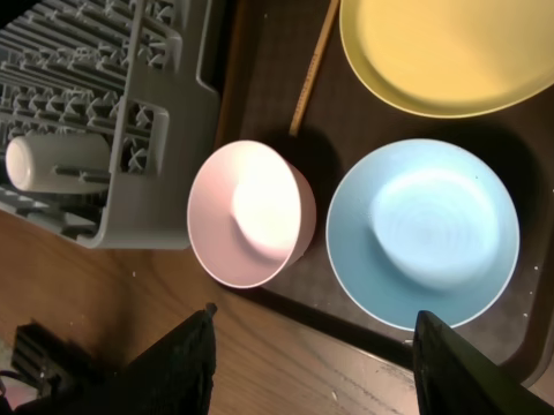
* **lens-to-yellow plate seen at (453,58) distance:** 27cm.
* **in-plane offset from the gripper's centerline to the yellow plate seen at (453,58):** 10cm to the right / 6cm up.
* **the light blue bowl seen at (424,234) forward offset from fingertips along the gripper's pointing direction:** 17cm.
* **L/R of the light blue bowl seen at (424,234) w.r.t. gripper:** Right.
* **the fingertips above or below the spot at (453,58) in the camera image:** Below.
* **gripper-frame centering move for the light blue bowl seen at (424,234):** 8cm to the right / 6cm down.
